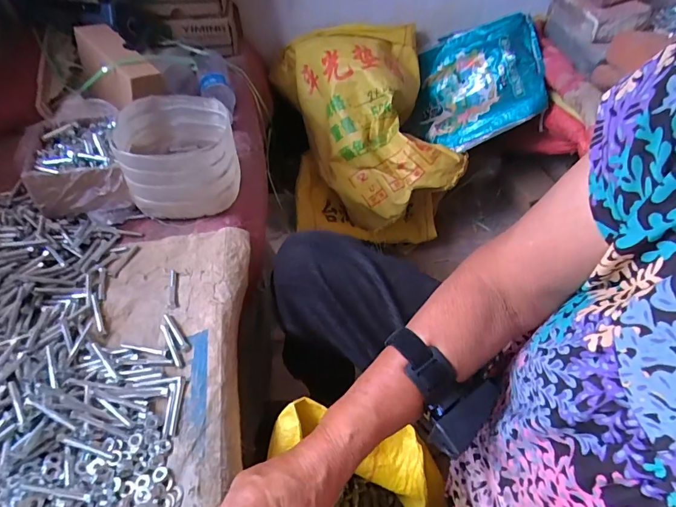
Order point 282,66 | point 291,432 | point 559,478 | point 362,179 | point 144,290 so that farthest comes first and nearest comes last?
point 282,66 → point 362,179 → point 144,290 → point 291,432 → point 559,478

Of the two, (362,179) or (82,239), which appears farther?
(362,179)

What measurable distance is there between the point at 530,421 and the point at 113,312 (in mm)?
466

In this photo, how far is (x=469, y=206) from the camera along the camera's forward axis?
1.22 metres

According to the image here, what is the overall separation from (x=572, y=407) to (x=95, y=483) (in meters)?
0.40

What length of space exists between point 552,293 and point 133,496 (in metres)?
0.41

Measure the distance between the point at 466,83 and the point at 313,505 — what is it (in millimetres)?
969

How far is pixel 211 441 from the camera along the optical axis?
0.40 m

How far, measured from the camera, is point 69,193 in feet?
1.80

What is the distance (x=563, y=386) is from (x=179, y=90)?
0.83 meters

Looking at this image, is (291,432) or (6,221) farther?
(6,221)

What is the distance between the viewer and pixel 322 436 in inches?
13.40

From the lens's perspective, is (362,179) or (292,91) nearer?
(362,179)

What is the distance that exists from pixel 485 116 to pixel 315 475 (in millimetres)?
856

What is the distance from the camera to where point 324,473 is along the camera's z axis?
0.32 m

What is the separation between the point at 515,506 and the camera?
13.16 inches

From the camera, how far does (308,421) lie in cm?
45.4

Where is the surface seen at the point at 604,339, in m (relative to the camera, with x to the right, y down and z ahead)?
(0.168, 0.054, 0.257)

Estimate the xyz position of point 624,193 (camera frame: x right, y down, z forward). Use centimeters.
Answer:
(17.4, -3.6, 24.7)

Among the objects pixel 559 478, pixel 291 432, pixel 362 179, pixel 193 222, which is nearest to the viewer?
pixel 559 478

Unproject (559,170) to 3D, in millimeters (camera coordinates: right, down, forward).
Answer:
(671, -251, 1235)

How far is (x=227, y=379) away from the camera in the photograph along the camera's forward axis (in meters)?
0.44

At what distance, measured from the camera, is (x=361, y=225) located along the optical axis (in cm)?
102.8
